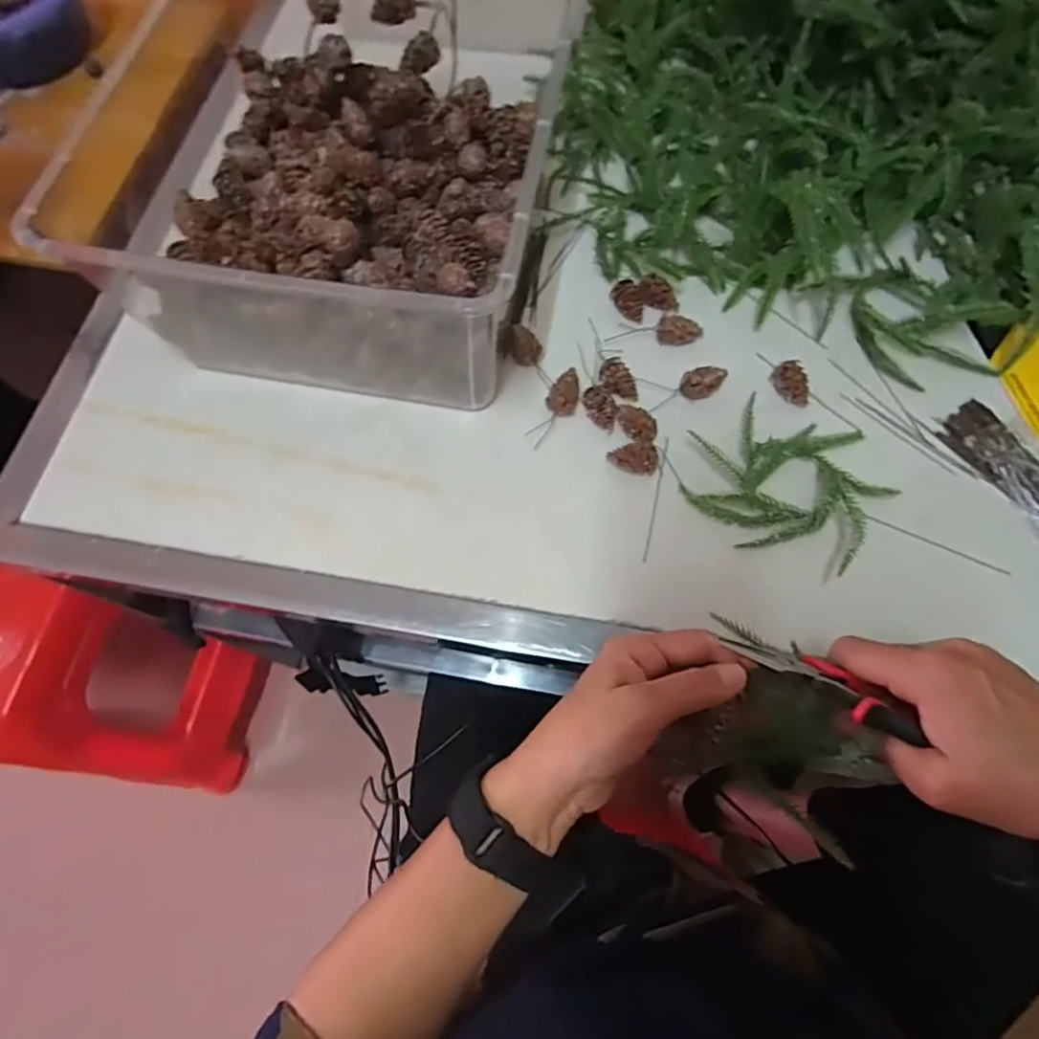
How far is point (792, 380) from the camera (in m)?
0.447
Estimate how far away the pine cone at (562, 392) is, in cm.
45.9
